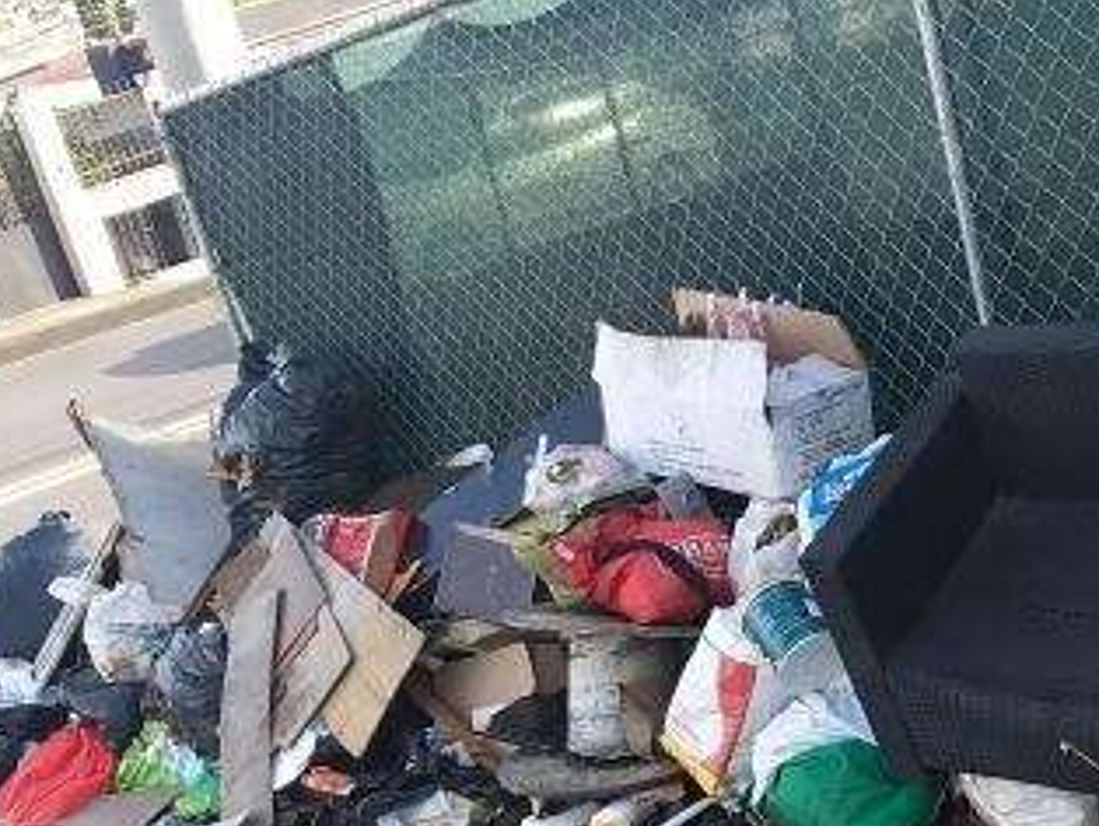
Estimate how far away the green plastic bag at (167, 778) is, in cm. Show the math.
Opposite edges: (120, 753), (220, 798)
Actual span ≈ 32.9 cm
Span in the image = √((220 − 120)² + (798 − 753)²) = 110 px
Focal length ≈ 1870 px
Distance from the camera = focal length × actual span / span in the image = 1870 × 32.9 / 110 = 559.3 cm
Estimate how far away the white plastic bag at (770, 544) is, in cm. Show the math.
Opposite edges: (749, 502), (748, 594)
Actual span ≈ 22.4 cm
Span in the image = √((749 − 748)² + (594 − 502)²) = 92 px
Distance from the camera = focal length × actual span / span in the image = 1870 × 22.4 / 92 = 455.3 cm
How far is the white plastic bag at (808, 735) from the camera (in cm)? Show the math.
Opposite edges: (748, 768), (864, 710)
Actual span ≈ 28.6 cm
Span in the image = √((864 − 748)² + (768 − 710)²) = 130 px
Distance from the camera = focal length × actual span / span in the image = 1870 × 28.6 / 130 = 411.4 cm
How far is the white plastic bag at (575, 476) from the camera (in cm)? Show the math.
Opposite edges: (524, 480), (645, 480)
Actual span ≈ 33.0 cm
Span in the image = 645 − 524 = 121 px
Distance from the camera = focal length × actual span / span in the image = 1870 × 33.0 / 121 = 510.0 cm
